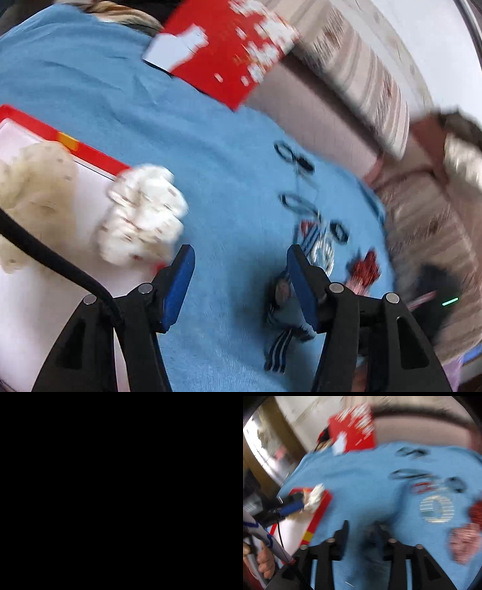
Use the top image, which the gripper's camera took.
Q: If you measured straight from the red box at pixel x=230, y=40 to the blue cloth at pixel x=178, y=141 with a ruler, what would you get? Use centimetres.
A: 23.5 cm
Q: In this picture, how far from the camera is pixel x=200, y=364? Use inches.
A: 5.3 in
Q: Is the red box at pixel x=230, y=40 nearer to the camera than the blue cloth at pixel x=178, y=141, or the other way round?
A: The blue cloth
